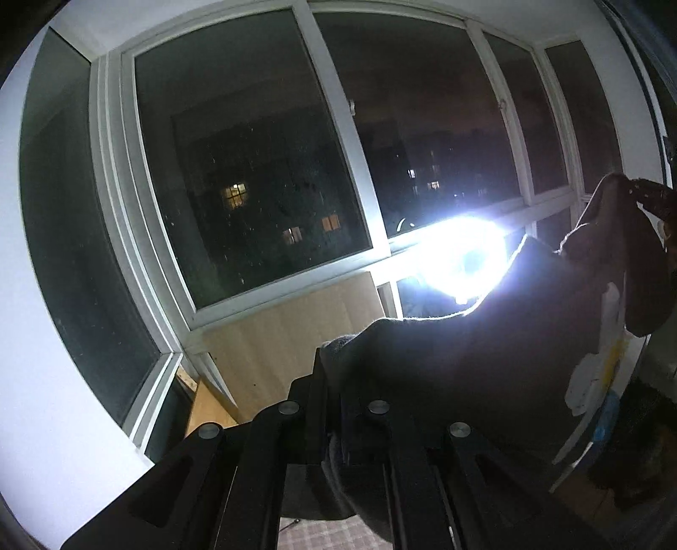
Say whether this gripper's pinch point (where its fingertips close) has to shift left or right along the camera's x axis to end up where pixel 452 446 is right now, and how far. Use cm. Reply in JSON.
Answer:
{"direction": "right", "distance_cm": 3.2}

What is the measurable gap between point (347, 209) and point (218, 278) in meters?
0.44

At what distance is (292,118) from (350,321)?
25.55 inches

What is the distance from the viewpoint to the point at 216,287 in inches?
28.02

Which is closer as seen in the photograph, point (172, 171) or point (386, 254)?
point (172, 171)

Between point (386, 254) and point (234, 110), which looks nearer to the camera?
point (234, 110)

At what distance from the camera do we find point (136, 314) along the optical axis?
56.8 centimetres

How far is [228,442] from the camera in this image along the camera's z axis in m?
0.06

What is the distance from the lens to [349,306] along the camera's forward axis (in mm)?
799

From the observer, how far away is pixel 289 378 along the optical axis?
2.408 ft

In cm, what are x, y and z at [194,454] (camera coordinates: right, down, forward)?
(-3.8, 4.6, 5.1)

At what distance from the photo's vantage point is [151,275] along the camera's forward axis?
0.60 meters

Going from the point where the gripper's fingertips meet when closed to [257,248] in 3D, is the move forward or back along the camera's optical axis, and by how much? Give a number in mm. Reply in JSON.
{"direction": "forward", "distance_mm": 595}

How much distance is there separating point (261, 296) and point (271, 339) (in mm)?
126

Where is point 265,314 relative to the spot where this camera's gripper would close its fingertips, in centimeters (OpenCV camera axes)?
(-19.4, 4.9, 57.4)

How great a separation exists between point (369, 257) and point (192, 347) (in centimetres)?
59.6

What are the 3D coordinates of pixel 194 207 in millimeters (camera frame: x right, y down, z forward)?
(-401, -220, 637)

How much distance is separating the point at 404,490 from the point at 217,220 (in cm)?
75.4

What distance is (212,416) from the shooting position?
2.088 ft

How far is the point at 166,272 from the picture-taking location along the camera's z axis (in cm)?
62.7

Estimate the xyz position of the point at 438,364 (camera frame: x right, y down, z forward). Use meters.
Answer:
(0.041, 0.032, 0.095)

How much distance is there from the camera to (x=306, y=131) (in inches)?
26.26

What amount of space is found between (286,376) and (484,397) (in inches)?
28.06

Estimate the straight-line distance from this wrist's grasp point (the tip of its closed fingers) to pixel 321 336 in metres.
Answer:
0.65
